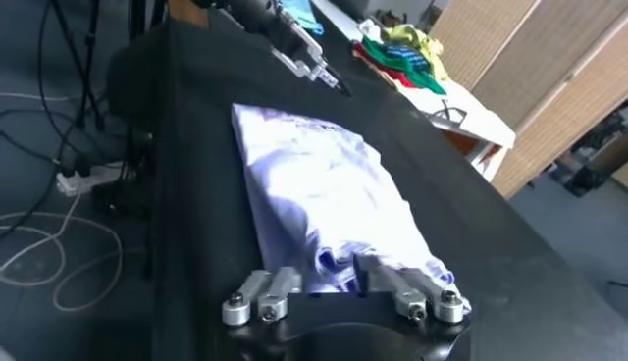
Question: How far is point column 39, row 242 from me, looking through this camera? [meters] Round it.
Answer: 0.81

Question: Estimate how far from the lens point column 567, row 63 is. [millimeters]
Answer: 1794

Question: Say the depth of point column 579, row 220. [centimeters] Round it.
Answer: 334

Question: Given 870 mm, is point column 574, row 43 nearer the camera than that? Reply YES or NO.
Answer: NO

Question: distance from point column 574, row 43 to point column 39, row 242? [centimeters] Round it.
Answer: 252

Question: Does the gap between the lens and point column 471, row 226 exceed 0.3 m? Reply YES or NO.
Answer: YES

